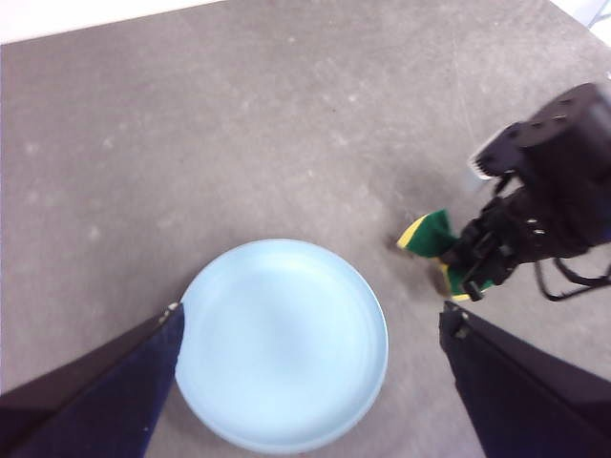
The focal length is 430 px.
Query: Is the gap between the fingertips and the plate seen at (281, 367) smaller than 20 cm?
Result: no
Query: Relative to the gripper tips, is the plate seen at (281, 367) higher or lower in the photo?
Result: lower
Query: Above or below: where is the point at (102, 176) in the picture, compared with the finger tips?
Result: above
